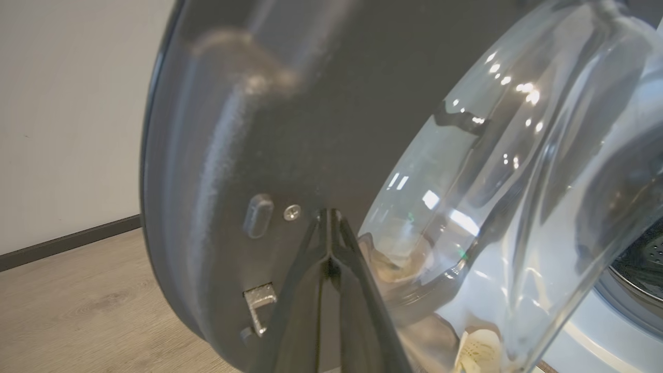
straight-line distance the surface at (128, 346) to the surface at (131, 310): 0.082 metres.
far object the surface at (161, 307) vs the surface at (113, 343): The surface at (161, 307).
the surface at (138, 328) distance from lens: 0.512 metres.
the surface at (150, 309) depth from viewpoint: 0.548 metres.
